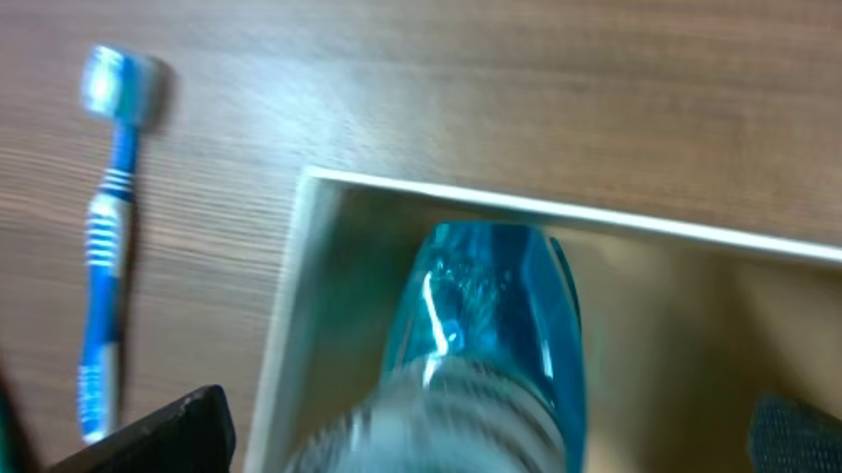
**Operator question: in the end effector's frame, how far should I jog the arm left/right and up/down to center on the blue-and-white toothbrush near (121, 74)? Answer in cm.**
left 17.6 centimeters; up 2.8 centimeters

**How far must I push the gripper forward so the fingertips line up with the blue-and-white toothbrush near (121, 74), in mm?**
177 millimeters

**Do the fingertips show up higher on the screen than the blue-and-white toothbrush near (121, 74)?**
no

